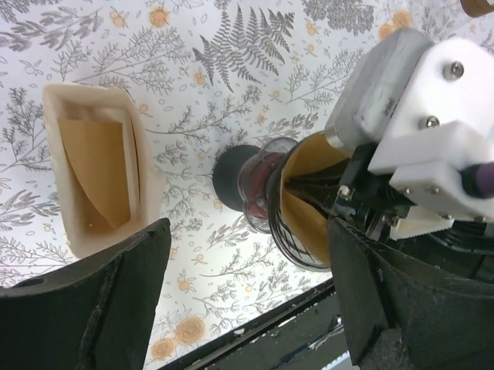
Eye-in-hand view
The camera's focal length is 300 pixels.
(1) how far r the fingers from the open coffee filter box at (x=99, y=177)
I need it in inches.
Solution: 7.9 in
